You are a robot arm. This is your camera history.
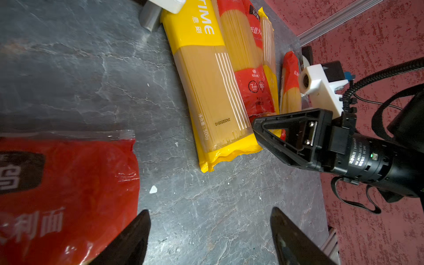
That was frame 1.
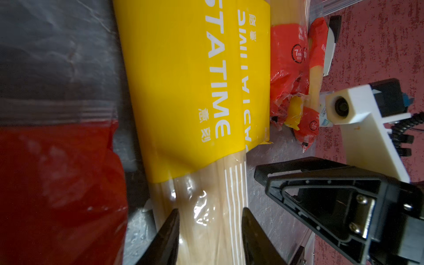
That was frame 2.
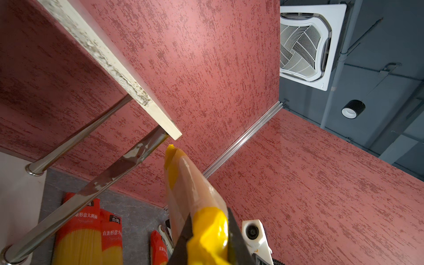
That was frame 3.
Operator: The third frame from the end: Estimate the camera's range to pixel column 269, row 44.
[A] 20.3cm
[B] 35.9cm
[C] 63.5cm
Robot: [B] 35.9cm
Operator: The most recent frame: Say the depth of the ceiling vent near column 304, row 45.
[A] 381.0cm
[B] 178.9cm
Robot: [B] 178.9cm
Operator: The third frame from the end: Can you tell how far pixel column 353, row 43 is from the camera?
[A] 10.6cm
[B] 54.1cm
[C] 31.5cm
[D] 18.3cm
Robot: [B] 54.1cm
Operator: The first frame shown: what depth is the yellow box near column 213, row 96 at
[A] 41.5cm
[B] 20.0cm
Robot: [B] 20.0cm
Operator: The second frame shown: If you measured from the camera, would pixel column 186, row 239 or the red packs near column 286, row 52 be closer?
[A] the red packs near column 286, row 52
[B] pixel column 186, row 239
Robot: [B] pixel column 186, row 239
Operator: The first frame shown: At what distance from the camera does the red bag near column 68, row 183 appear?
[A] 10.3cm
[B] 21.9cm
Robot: [A] 10.3cm
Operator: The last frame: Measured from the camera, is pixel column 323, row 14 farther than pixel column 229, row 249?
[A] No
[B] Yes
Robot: [B] Yes
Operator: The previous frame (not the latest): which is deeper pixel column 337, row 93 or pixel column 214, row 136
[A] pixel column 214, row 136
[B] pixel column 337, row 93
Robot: [B] pixel column 337, row 93
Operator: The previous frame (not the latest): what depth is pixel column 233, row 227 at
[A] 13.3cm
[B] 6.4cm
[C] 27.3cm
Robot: [A] 13.3cm
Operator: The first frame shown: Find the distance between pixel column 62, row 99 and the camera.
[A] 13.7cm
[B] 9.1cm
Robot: [A] 13.7cm
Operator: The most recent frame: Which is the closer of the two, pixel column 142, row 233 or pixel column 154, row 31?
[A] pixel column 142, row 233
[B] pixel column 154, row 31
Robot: [B] pixel column 154, row 31
